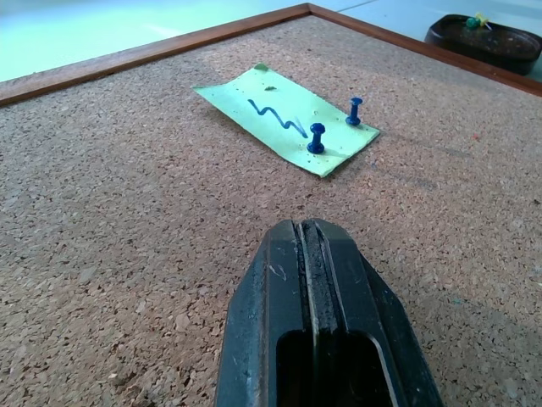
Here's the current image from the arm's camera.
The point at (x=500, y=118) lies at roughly 7.5 inches from the camera.
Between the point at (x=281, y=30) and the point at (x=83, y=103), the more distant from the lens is the point at (x=281, y=30).
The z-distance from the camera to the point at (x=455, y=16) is 12.4 inches.
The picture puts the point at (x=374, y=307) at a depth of 2.5 inches.
